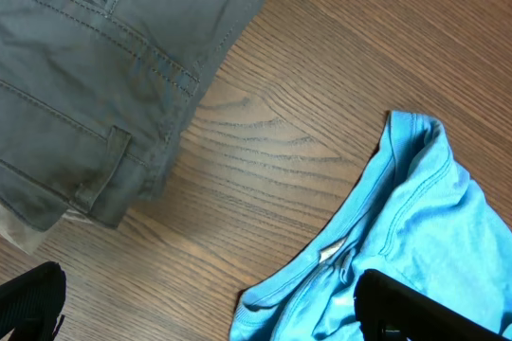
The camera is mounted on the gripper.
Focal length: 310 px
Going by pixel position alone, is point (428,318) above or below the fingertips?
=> Below.
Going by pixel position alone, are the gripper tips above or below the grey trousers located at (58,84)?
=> Below.
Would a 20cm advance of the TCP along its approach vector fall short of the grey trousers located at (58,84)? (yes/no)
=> No.
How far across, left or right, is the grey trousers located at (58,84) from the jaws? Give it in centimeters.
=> 7.7cm left.
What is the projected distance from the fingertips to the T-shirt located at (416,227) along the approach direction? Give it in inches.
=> Approximately 5.5in.
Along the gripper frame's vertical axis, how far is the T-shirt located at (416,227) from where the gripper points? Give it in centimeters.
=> 8.3cm down.
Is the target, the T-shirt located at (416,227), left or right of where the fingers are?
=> Right.
